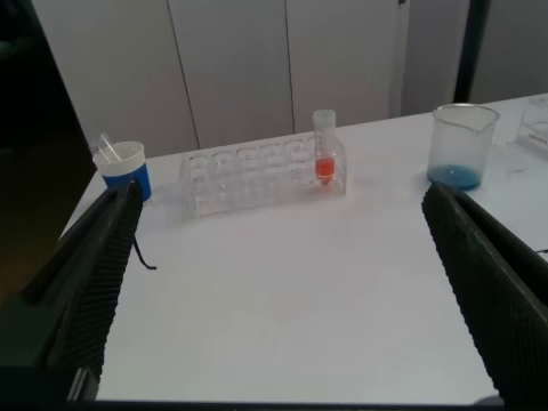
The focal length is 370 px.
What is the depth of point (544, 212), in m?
0.46
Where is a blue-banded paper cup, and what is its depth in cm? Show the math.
Position in the image: (123, 170)
Edges: (102, 177), (146, 169)
Size in the image = √((146 − 102)² + (177 − 169)²) = 45 px
Actual size ≈ 6.5 cm
Distance from the camera = focal length × actual size / size in the image = 370 × 6.5 / 45 = 53.4 cm
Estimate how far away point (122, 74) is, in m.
1.25
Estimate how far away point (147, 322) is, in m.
0.40
